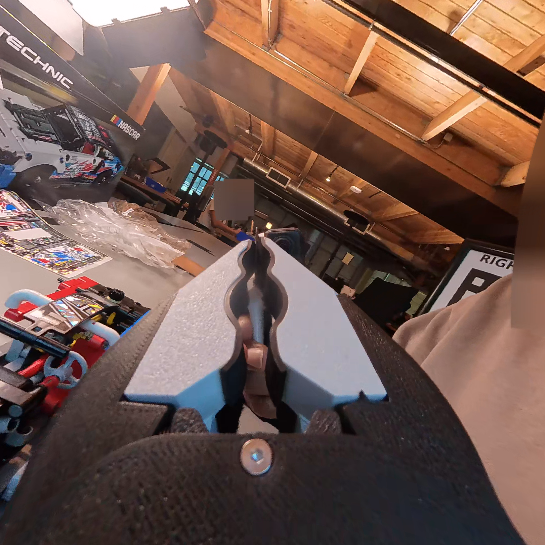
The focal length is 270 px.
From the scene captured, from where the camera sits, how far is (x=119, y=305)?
0.764ft

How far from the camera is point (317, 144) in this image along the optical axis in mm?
4379

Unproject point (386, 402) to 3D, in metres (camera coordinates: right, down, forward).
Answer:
(0.027, 0.031, 0.065)

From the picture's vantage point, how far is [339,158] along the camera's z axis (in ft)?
14.41

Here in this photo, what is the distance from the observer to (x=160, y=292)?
1.537 feet

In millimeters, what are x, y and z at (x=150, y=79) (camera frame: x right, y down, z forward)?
(-1706, -2678, 3657)

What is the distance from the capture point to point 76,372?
0.514 ft

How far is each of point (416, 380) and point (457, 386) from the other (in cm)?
25.9

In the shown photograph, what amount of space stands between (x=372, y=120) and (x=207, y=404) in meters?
4.47

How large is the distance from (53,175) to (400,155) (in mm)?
4290

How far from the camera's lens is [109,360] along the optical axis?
0.231 feet

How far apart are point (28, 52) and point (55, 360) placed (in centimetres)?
48.4

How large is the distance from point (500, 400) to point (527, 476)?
60mm

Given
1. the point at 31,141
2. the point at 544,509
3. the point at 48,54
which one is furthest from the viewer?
the point at 31,141

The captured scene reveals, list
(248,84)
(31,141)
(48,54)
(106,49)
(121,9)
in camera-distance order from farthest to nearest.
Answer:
1. (248,84)
2. (106,49)
3. (121,9)
4. (31,141)
5. (48,54)

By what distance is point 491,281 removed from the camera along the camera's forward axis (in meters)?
0.66

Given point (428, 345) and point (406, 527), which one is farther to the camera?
point (428, 345)

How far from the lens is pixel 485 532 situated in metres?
0.05

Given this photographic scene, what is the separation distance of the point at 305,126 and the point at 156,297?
446.0 cm

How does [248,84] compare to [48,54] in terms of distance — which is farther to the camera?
[248,84]

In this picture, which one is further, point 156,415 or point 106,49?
point 106,49

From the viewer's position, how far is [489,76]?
7.689 ft

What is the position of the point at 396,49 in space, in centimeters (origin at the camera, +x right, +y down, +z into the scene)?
(133.8, -243.1, 302.5)
